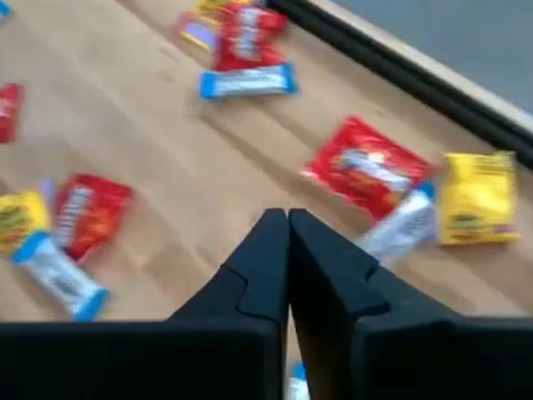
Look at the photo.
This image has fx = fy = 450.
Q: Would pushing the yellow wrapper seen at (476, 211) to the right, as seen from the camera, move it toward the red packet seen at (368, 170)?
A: no
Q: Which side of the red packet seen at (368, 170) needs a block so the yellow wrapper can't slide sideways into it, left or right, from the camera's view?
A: right
